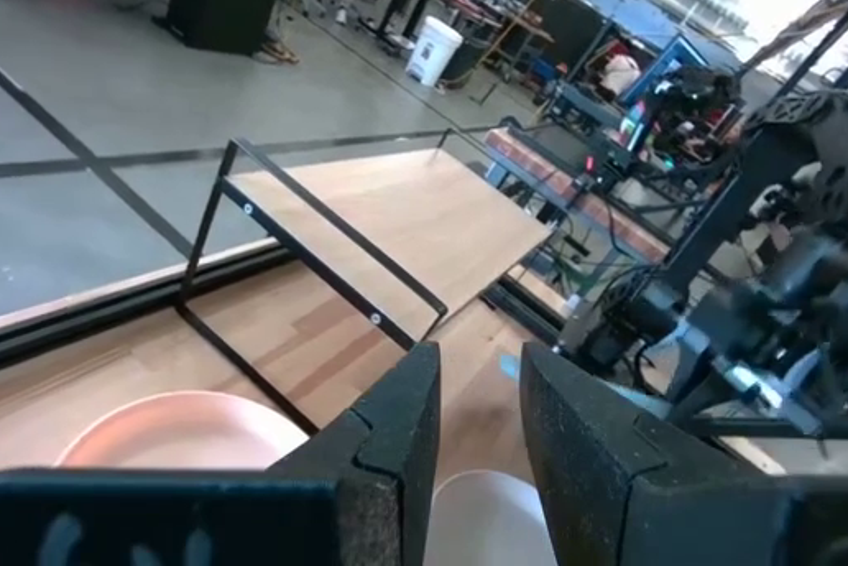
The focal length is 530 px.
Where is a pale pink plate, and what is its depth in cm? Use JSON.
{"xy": [184, 428], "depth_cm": 39.3}
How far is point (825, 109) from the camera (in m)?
0.539
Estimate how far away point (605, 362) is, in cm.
75.0
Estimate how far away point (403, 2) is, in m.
5.067
